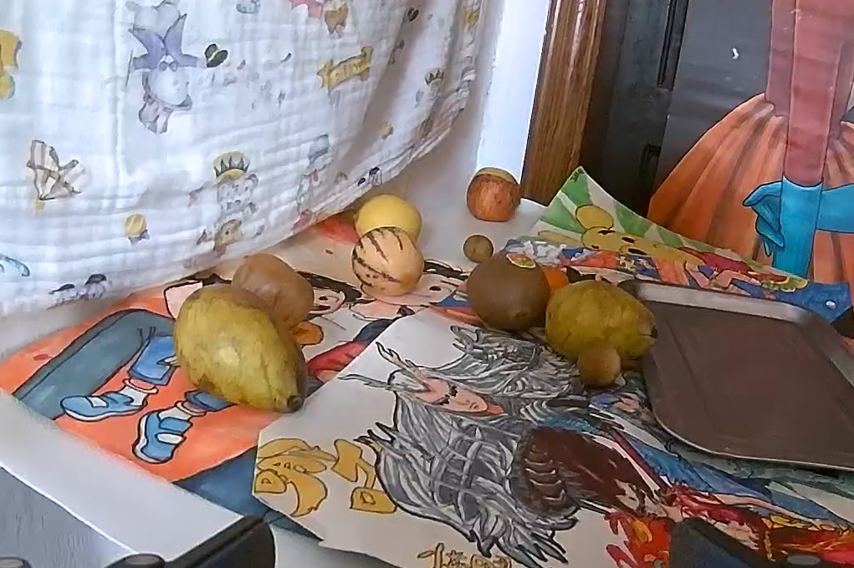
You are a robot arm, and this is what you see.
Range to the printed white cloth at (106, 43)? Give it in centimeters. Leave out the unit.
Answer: 23.4
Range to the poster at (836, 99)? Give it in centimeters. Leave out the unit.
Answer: 82.3
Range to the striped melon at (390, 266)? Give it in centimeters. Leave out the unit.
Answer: 43.3
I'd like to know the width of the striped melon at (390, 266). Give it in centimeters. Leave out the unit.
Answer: 5.2
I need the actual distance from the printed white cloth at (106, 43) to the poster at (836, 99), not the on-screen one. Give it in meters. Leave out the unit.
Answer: 1.020
